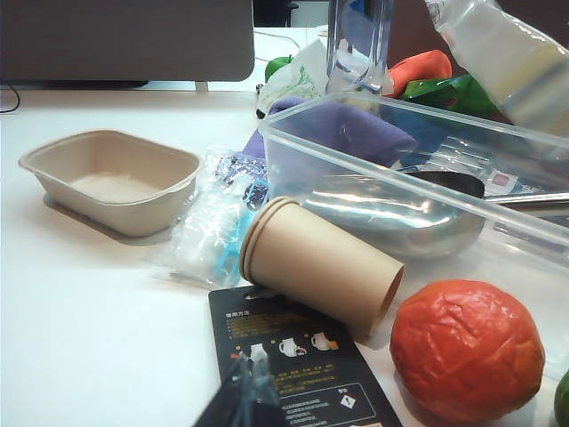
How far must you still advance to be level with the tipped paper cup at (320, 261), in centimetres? 15.2
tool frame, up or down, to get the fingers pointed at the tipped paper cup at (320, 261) down
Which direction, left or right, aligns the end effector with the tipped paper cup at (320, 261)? right
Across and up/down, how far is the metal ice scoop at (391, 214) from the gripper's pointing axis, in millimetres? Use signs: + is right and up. 77, -57
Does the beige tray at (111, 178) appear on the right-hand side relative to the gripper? Nope.
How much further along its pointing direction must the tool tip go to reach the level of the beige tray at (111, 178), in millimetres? 361
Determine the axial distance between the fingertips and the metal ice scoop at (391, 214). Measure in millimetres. 181
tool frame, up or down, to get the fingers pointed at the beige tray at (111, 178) down
